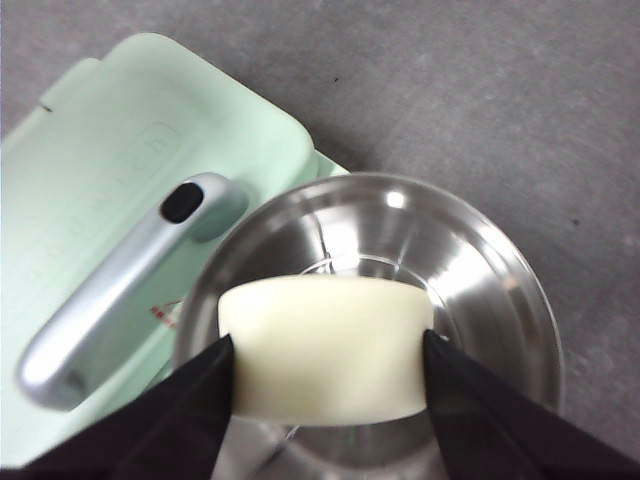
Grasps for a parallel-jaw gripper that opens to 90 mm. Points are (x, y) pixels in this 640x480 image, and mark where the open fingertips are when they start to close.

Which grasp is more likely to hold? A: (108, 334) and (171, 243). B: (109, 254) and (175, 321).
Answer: B

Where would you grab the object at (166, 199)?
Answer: [[91, 260], [196, 313]]

